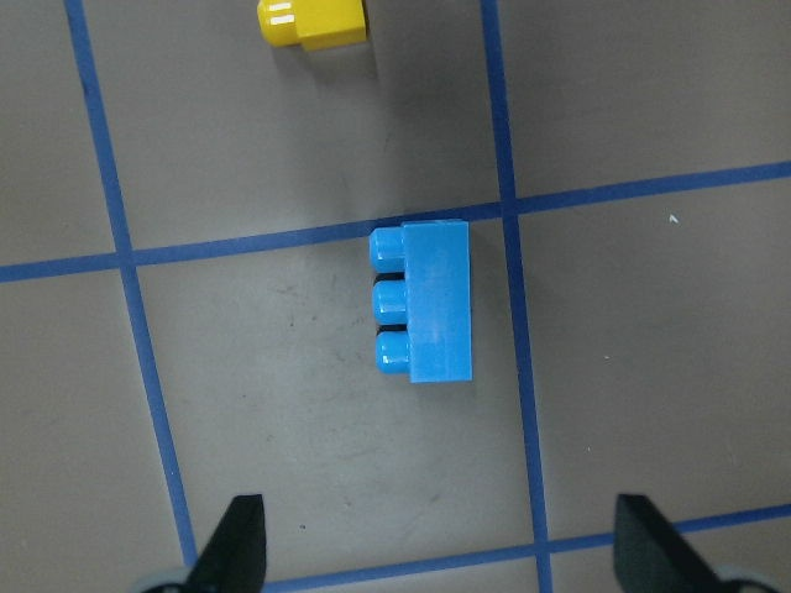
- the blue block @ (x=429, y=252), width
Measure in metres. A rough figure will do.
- About 0.06 m across.
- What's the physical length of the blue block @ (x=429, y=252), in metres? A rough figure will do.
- Around 0.09 m long.
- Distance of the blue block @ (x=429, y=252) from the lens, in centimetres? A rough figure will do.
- That's 33 cm.
